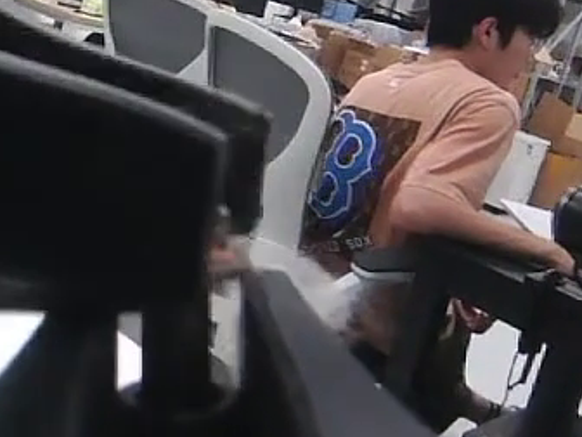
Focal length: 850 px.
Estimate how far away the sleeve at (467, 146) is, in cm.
148.1
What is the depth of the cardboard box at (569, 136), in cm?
632.0
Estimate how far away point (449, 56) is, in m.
1.747
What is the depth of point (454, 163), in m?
1.526
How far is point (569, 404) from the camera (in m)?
1.830
